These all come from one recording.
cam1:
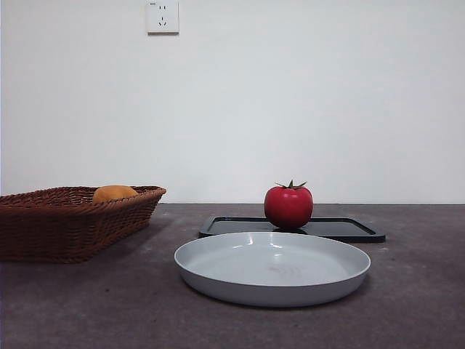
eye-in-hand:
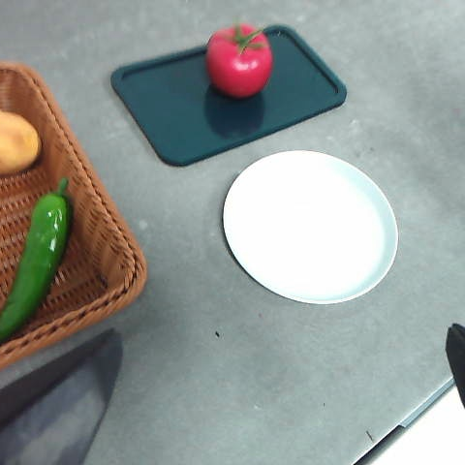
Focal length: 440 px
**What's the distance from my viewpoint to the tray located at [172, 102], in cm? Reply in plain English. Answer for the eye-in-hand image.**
52.7 cm, roughly.

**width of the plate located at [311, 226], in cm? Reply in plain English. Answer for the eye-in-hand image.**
Maybe 18.9 cm.

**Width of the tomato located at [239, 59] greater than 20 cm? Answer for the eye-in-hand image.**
no

